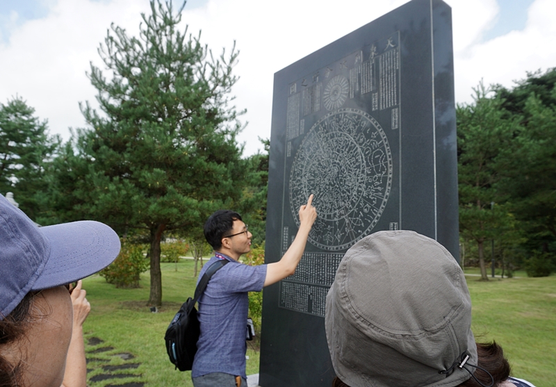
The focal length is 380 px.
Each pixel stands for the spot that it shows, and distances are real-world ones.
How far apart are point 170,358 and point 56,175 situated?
6.72 metres

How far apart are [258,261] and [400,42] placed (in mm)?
4363

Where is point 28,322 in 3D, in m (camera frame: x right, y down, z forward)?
(-0.40, 0.21, 0.62)

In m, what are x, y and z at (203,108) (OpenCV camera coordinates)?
(-1.66, -1.92, 8.60)

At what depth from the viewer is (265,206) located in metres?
10.1

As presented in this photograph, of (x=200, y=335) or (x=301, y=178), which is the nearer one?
(x=200, y=335)

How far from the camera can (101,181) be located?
7184mm

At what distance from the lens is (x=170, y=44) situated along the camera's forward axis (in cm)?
852

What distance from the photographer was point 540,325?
7.26m

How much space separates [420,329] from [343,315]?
117mm

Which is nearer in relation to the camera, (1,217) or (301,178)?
(1,217)

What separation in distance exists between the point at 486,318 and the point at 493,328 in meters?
0.77

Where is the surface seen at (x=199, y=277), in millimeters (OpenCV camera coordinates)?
(-428, 460, 2092)

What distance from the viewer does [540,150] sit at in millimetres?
9102

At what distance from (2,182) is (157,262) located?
6913 mm

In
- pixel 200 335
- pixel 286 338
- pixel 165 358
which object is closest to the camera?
pixel 200 335

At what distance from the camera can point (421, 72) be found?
224 cm

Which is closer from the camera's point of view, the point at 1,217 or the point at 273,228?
the point at 1,217

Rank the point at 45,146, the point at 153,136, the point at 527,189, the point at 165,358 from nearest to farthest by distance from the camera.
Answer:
the point at 165,358 → the point at 153,136 → the point at 527,189 → the point at 45,146

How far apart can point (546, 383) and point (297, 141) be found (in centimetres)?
420

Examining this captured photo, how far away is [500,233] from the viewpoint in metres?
11.0

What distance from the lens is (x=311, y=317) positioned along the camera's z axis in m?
2.68

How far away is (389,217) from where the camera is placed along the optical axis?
7.48 ft
